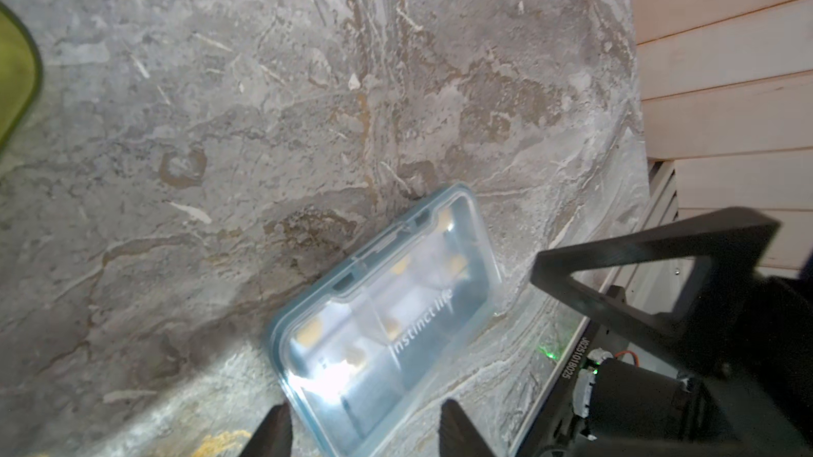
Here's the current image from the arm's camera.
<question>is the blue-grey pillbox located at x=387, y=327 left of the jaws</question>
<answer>no</answer>
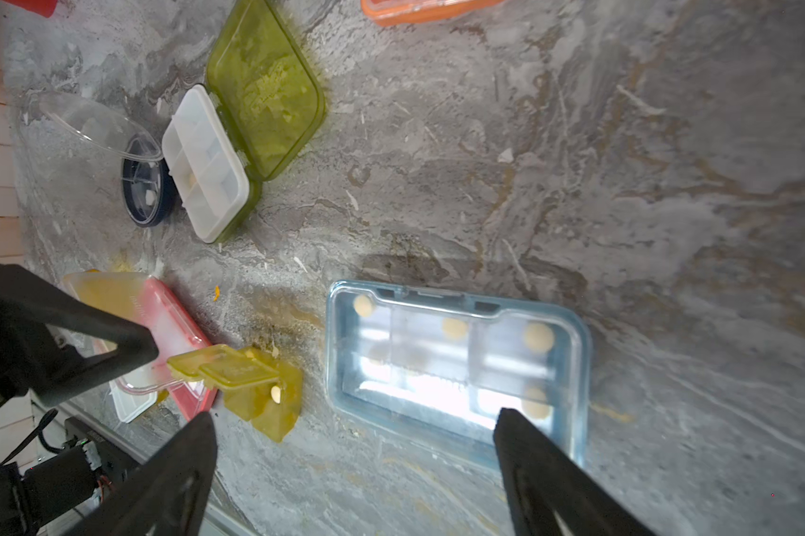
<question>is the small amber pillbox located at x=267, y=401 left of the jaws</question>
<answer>yes</answer>
